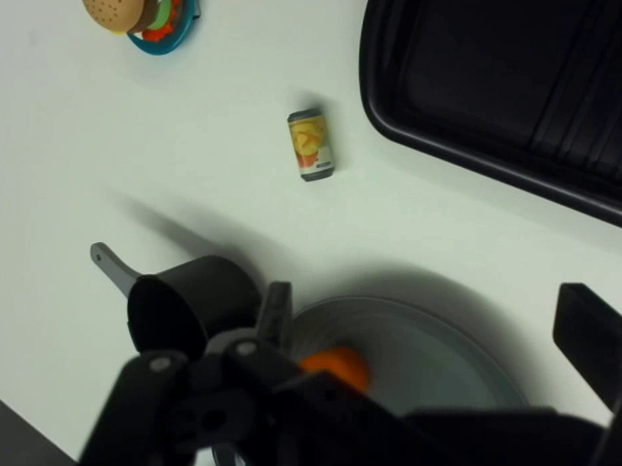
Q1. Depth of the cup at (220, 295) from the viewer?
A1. 0.438m

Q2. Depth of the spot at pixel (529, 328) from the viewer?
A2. 0.356m

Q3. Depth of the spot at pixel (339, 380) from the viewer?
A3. 0.097m

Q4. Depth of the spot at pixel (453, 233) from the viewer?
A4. 0.361m

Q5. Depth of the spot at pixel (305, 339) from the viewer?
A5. 0.445m

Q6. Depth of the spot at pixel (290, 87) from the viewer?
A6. 0.393m

